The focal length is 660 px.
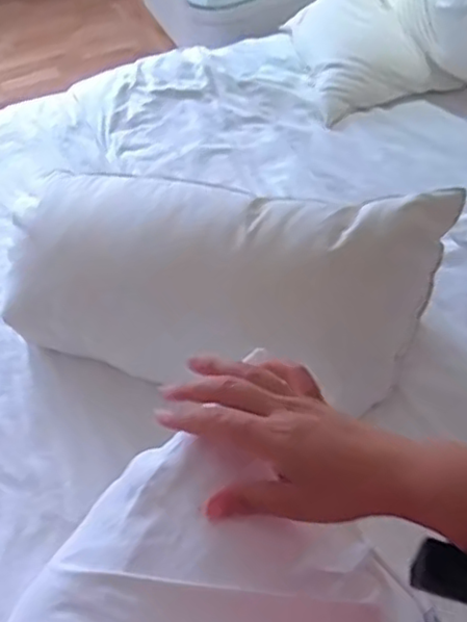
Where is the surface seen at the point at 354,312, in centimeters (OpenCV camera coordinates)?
(18.2, 0.5, 103.2)

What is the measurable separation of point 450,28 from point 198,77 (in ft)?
1.888

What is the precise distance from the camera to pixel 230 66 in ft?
5.699

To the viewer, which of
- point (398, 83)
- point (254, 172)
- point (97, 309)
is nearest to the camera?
point (97, 309)

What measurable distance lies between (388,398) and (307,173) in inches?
24.69

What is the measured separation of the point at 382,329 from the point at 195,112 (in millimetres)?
785

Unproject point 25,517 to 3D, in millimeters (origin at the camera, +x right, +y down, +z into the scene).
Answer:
(-311, 309, 951)

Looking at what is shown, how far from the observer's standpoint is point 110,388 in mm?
1036

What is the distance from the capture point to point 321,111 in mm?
1630

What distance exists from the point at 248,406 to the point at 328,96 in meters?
1.341

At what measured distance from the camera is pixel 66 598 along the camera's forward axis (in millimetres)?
400

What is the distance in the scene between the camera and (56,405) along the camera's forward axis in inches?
41.80

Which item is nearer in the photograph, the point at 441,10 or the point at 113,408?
the point at 113,408

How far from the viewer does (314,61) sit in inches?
67.94

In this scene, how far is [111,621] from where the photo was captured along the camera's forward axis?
1.256 feet

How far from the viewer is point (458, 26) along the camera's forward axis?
1.531 metres

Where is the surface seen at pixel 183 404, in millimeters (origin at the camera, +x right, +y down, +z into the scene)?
(-35, 65, 453)

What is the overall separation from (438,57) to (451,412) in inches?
34.83

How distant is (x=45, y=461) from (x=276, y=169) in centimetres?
77.7

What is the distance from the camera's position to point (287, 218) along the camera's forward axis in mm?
950

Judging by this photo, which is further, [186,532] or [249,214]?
[249,214]

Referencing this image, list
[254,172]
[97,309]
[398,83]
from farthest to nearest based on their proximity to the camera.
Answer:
1. [398,83]
2. [254,172]
3. [97,309]

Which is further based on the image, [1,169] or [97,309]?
[1,169]
